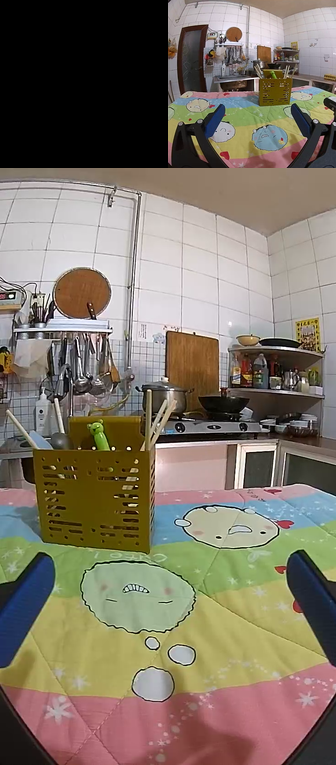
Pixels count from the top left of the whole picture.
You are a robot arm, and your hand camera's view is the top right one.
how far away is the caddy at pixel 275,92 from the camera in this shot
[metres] 0.350 metres
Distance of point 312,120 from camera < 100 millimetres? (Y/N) Y
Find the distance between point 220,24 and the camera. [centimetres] 128.1 centimetres
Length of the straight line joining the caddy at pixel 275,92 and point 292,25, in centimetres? 265.9 centimetres
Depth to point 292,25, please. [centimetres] 180.6 centimetres
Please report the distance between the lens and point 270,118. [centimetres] 26.4 centimetres
